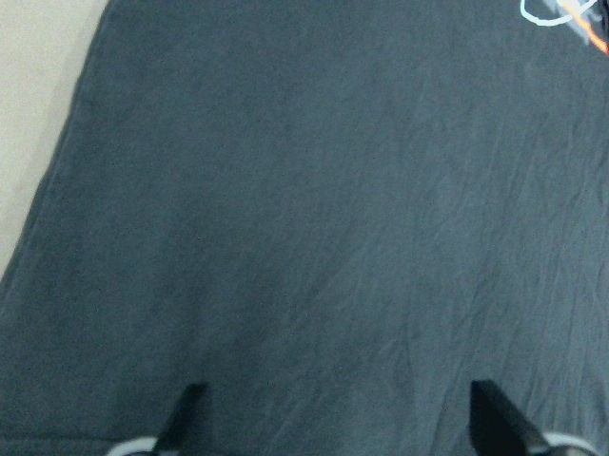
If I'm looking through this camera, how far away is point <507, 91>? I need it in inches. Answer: 15.8
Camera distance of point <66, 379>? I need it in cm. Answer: 18.6
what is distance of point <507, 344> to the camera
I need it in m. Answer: 0.333
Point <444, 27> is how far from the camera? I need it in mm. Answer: 377
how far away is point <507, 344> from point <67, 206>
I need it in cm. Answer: 30.8
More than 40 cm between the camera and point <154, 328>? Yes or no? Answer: No.
